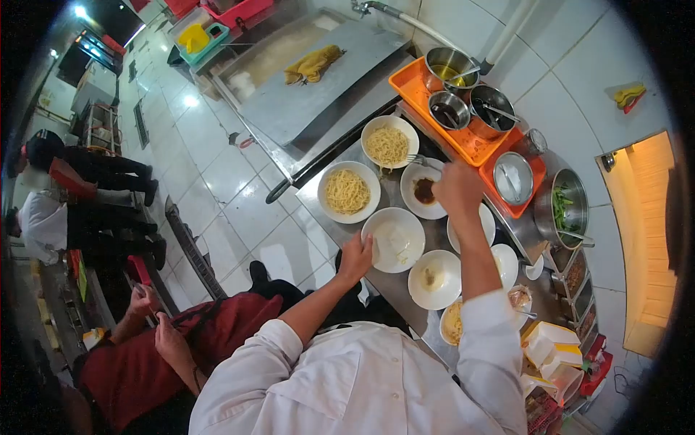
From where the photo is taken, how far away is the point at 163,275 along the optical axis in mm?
1448

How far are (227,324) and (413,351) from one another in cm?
53.7

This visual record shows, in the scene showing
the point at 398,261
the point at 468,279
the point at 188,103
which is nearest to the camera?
the point at 468,279

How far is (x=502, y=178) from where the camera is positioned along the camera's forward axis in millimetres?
461

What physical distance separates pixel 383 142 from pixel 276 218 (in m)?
1.112

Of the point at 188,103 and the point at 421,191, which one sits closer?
the point at 421,191

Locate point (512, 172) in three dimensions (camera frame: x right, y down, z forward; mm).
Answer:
(449, -123, 457)

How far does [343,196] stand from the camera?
0.565m

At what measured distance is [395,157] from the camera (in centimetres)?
57.3

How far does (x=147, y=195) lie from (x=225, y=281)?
131.5 cm

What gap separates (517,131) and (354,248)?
22.11 inches

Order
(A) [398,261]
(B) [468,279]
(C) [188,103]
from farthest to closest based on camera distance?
1. (C) [188,103]
2. (A) [398,261]
3. (B) [468,279]

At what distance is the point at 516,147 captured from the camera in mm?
457

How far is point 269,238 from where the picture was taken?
1.489 m

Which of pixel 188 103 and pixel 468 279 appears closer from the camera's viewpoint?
pixel 468 279

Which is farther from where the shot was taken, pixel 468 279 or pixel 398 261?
pixel 398 261

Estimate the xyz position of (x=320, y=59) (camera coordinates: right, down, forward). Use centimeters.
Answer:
(-6.7, -47.9, 54.8)

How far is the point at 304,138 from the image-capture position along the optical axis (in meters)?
0.612

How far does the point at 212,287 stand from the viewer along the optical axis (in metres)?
1.452

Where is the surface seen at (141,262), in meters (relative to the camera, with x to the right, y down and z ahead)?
(-1.830, 0.393, 1.369)

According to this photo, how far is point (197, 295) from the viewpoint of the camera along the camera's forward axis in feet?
4.627

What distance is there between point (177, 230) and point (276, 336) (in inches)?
68.60

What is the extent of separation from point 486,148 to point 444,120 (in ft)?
0.442
